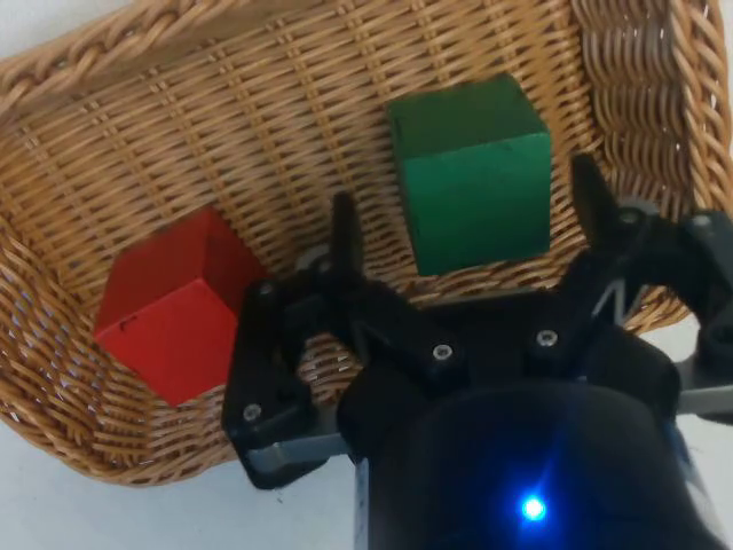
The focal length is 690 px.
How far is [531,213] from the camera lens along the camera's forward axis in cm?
23.8

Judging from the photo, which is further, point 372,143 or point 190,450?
point 190,450

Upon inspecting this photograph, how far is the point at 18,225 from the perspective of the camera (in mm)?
289

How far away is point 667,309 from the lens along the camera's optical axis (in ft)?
0.93

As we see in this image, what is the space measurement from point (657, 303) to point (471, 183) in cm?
10.8

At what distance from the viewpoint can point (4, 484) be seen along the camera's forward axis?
1.328ft

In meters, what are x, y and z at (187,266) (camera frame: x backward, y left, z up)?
(-0.258, 0.067, 0.008)

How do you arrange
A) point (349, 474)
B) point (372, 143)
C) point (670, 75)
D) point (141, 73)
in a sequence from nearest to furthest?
point (670, 75)
point (141, 73)
point (372, 143)
point (349, 474)

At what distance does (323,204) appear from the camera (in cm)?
29.5

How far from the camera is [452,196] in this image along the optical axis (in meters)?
0.23

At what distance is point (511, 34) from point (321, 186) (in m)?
0.09

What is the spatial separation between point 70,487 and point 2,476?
0.04 metres

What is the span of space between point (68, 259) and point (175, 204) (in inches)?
2.17

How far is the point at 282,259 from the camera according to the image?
309 millimetres

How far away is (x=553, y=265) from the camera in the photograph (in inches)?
12.18

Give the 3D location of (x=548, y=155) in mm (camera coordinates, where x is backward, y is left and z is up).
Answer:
(-224, -57, 42)

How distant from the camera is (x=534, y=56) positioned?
0.27 metres

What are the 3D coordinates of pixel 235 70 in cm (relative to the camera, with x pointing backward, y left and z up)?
(-26.1, 5.0, 8.1)

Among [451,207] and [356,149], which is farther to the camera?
[356,149]

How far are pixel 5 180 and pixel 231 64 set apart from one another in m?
0.10

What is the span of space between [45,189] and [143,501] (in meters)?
0.22

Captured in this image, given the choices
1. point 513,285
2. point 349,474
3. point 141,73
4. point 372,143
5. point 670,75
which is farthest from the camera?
point 349,474

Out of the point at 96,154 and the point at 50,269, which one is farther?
the point at 50,269
